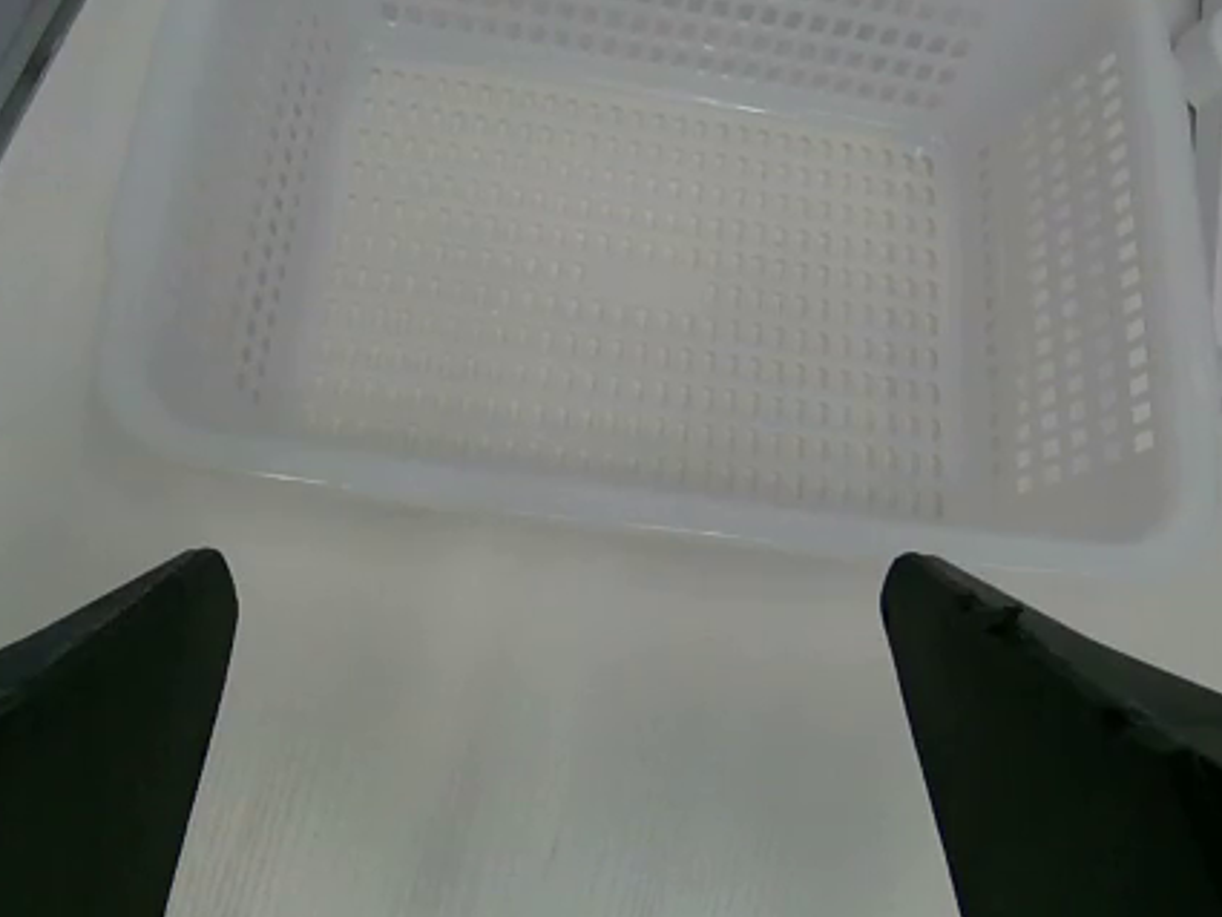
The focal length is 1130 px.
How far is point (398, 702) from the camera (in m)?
0.395
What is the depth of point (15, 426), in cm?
40.8
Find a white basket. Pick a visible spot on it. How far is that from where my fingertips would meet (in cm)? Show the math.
Where the fingertips would meet: at (567, 590), depth ≈ 14.9 cm
White basket: at (593, 173), depth ≈ 47.4 cm
Forward = object depth - fingertip depth = 47.4 - 14.9 = 32.5 cm
Right of the fingertips ≈ 0.7 cm
Down from the fingertips ≈ -13.4 cm
Total distance = √(forward² + right² + down²) = √(32.5² + 0.7² + (-13.4)²) = 35.2 cm
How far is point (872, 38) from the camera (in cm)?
46.4
